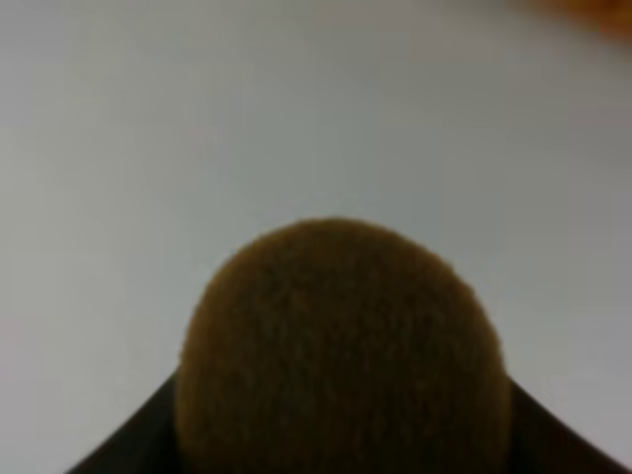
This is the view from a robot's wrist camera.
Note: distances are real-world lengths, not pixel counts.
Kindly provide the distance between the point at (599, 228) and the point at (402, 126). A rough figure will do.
Around 96 mm.
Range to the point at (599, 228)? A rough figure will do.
It's roughly 259 mm from the lens.
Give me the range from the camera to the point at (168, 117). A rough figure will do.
262 mm from the camera.
